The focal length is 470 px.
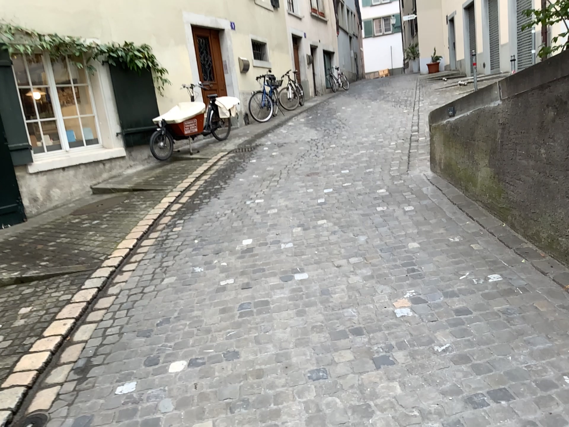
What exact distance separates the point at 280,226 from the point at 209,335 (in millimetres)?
1702

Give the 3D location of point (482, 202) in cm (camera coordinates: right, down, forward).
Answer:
(165, -9, 385)

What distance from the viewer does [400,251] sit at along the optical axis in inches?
136

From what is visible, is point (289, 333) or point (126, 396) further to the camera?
point (289, 333)

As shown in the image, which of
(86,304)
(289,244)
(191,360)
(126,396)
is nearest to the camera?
(126,396)

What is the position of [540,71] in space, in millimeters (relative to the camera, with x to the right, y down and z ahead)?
(1679, -918, 3057)

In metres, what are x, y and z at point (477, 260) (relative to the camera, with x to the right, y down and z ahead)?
(1.31, 0.31, 3.14)

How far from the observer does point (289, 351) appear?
2.54m

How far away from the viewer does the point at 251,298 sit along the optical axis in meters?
3.18

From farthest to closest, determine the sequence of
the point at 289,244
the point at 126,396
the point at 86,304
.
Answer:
the point at 289,244
the point at 86,304
the point at 126,396

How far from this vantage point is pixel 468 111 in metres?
3.95

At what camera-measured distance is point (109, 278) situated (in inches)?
152

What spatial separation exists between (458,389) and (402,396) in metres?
0.24

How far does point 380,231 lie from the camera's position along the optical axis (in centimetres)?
388

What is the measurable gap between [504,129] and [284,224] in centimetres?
198

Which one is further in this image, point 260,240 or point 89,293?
point 260,240

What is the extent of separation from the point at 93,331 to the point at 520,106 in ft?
10.6

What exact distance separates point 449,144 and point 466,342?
2.60 meters

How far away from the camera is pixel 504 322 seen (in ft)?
8.09

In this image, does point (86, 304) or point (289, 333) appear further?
point (86, 304)

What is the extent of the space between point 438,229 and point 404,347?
156 centimetres

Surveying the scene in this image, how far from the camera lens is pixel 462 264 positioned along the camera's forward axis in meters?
3.11

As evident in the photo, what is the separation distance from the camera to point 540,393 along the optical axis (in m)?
1.97
